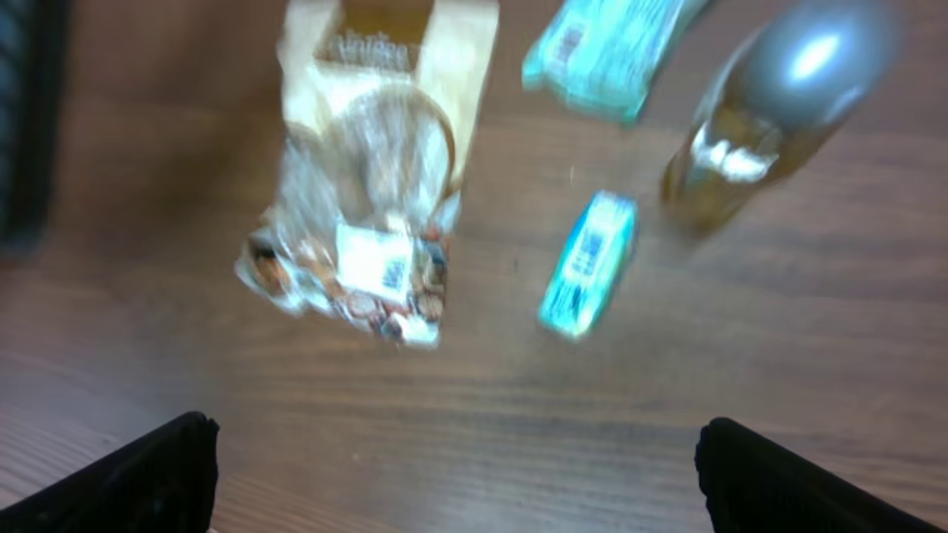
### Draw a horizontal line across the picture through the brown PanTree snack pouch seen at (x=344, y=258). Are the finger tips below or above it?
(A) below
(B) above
(A) below

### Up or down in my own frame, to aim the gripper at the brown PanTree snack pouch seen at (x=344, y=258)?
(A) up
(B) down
(B) down

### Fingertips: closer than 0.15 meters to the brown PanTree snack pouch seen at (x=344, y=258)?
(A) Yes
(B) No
(B) No

